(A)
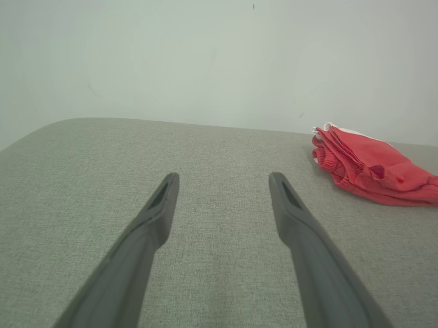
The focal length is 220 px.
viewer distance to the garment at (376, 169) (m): 0.262
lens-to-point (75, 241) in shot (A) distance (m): 0.206
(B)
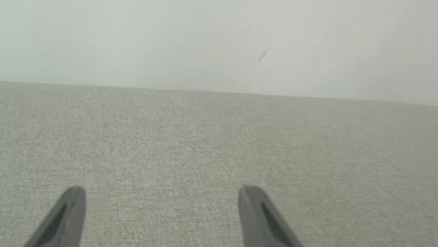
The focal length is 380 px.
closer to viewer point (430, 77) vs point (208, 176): point (208, 176)
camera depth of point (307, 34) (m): 0.611
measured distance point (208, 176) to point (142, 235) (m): 0.073
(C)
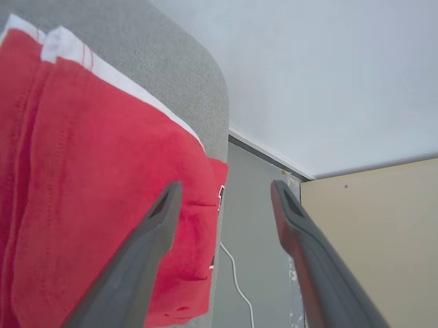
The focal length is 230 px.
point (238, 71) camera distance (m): 0.505
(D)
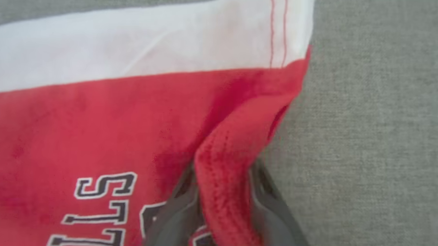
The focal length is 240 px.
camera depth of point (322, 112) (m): 0.097
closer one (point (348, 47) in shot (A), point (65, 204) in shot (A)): point (65, 204) in shot (A)
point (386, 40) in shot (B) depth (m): 0.652
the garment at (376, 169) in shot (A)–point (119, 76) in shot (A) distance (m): 0.610
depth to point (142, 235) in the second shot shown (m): 0.192
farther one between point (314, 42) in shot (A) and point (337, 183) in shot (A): point (314, 42) in shot (A)
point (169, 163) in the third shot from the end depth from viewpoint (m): 0.257
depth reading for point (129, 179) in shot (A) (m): 0.282
